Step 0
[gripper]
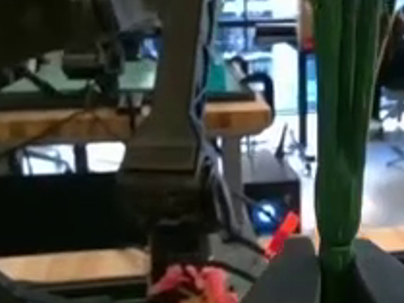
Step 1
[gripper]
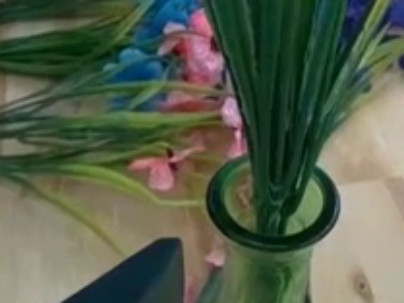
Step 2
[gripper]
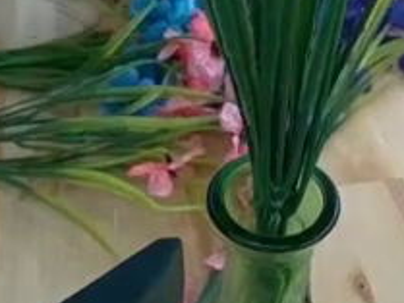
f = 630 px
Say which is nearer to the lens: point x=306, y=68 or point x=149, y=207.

Point x=306, y=68

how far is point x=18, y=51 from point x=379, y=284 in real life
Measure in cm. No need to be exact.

26 centimeters

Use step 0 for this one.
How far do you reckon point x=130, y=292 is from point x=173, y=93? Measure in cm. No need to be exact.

19 centimeters

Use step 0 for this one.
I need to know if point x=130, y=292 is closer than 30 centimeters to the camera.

No

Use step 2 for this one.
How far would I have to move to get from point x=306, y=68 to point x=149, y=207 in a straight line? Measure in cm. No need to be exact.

20 centimeters

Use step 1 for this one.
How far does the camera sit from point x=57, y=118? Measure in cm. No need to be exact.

37 centimeters

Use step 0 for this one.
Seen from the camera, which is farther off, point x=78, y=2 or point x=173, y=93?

Point x=173, y=93

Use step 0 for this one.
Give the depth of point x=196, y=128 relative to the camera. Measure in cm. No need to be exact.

54 centimeters

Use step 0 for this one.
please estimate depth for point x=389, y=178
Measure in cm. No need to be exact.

350 centimeters

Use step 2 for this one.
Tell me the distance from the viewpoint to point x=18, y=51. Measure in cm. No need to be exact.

41 centimeters

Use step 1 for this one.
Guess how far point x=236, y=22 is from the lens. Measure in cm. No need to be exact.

15 centimeters

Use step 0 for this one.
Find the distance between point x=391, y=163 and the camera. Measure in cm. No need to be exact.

379 centimeters

